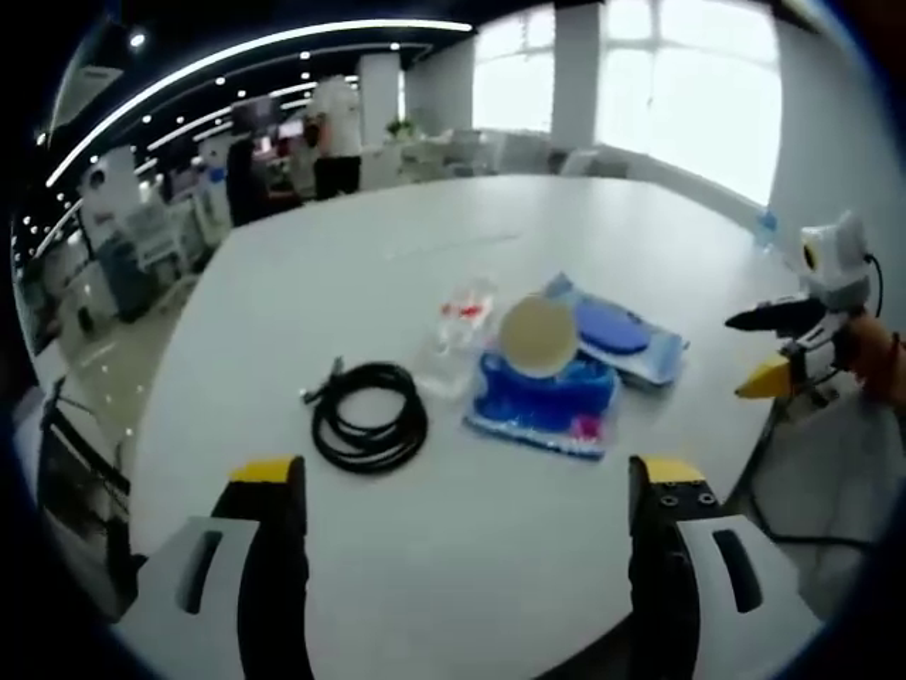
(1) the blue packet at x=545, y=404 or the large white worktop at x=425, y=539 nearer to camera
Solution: the large white worktop
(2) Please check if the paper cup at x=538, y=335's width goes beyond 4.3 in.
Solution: no
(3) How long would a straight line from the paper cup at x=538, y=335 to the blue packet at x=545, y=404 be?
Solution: 63 mm
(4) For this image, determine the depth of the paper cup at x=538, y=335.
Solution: 264 mm
